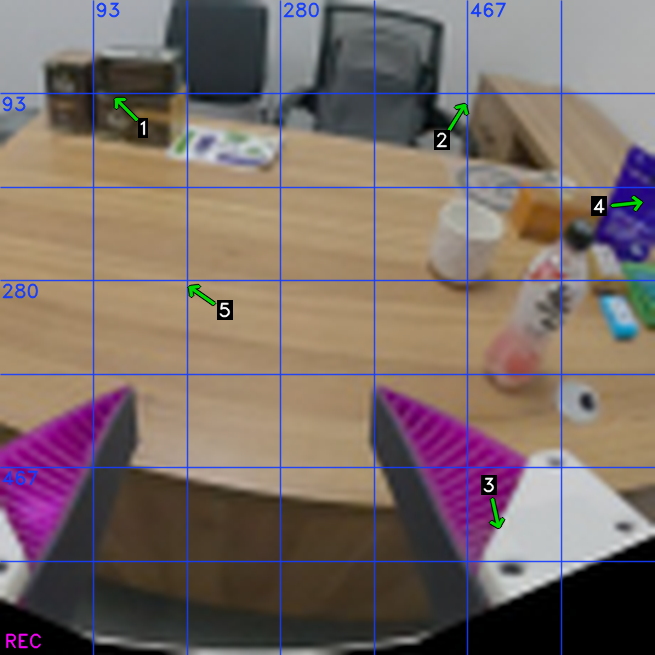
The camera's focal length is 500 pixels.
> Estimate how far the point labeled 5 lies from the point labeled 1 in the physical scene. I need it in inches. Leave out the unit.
17.0
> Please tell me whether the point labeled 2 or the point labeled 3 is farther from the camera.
point labeled 2
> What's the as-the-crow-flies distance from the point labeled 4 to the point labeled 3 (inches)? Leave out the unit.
34.1
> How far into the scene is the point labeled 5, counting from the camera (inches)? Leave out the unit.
23.5
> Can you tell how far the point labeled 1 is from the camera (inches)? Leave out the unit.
29.7
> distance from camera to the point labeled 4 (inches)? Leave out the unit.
29.1
